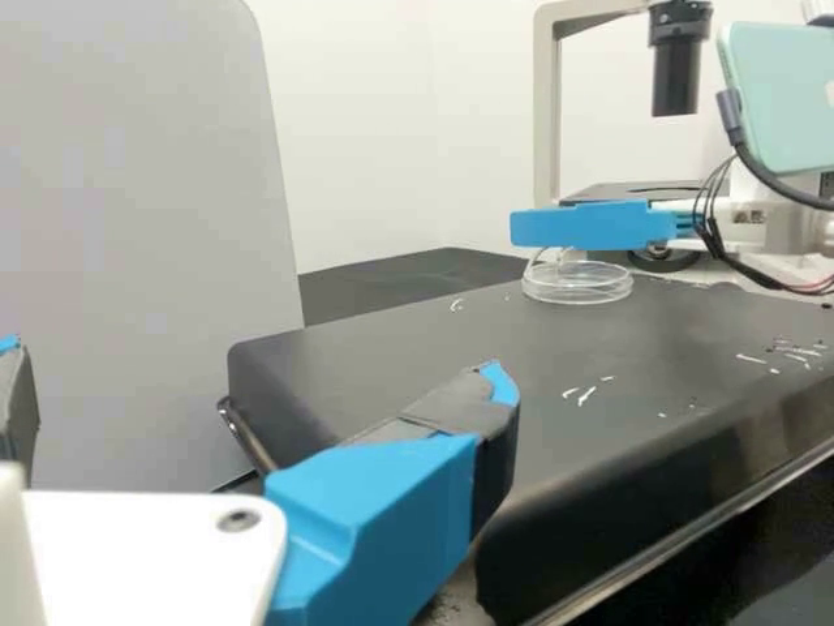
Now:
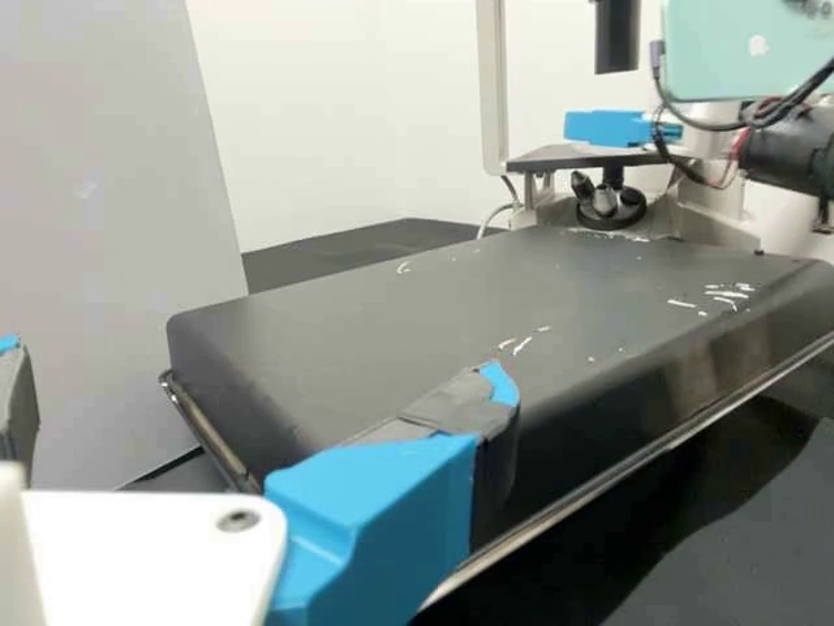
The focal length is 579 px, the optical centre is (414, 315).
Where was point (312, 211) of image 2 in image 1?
[357, 239]
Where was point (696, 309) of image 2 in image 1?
[767, 366]
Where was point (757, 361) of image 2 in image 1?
[829, 422]
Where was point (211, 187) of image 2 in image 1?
[276, 221]
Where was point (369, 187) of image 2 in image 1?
[413, 216]
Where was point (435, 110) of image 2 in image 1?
[483, 143]
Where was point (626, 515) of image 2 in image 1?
[686, 575]
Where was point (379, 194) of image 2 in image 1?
[423, 224]
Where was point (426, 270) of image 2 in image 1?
[480, 308]
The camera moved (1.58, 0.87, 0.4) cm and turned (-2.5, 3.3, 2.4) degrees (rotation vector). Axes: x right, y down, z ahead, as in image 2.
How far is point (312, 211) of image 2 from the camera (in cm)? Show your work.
In image 1: (357, 239)
Lens distortion: small
Without the rotation = (357, 239) rotated by (2.5, -3.3, -2.4) degrees = (319, 216)
Shift in x = 319 - 312 = 7 px, too small to triangulate
Estimated depth ≈ 141.6 cm
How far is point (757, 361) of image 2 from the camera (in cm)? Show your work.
In image 1: (829, 422)
Lens distortion: too large to triangulate
Estimated depth ≈ 32.6 cm
